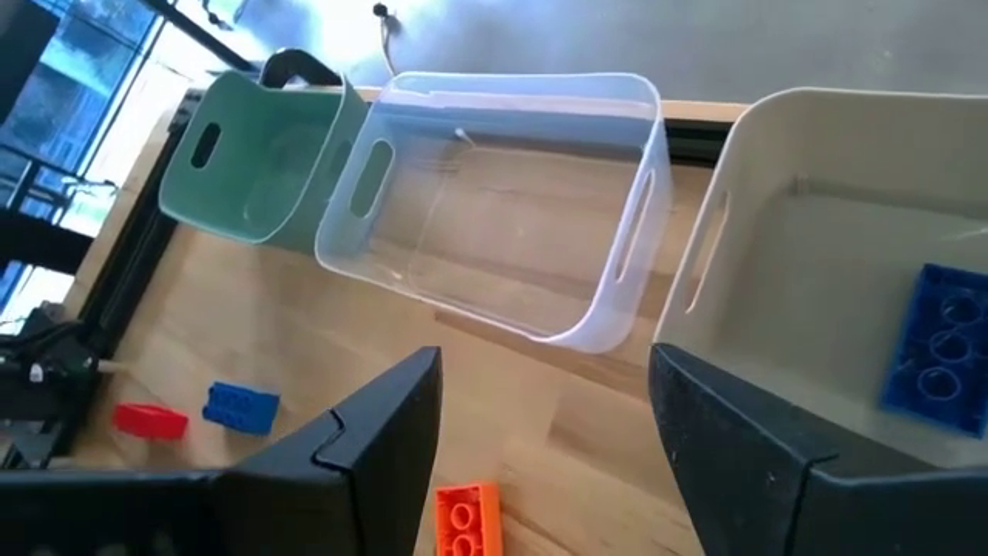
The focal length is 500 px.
Check the distance from my fingertips to the grey bin located at (805,263).
208 mm
